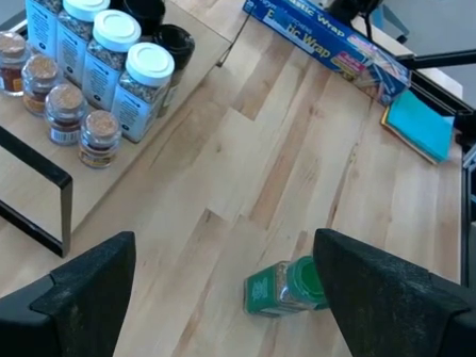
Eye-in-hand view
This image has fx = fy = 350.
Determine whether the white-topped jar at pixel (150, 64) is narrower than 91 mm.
Yep
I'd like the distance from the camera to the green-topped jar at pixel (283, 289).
It's 334 mm away.
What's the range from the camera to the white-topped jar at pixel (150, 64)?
Roughly 321 mm from the viewpoint.
